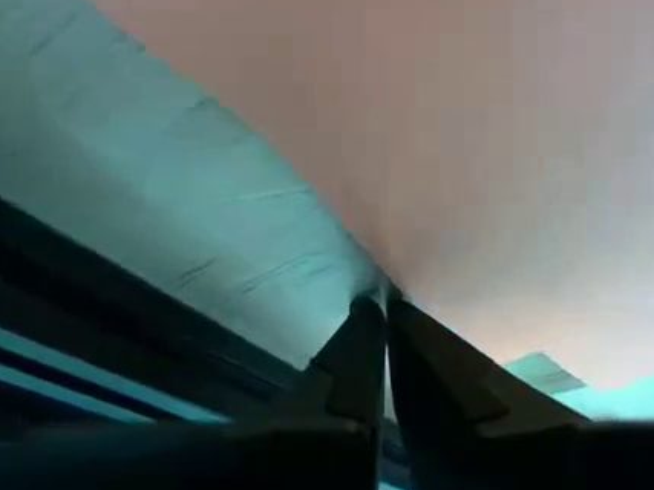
How far away does the spot at pixel 62,359 sit from the point where this was shot? (Unit: inches) Number only. Answer: 3.7
How far away does the spot at pixel 152,418 sit from the point where this was shot? (Unit: inches) Number only. Answer: 4.2
How far away does the spot at pixel 271,383 sit from the point where this was shot? (Unit: inches) Number only. Answer: 4.7
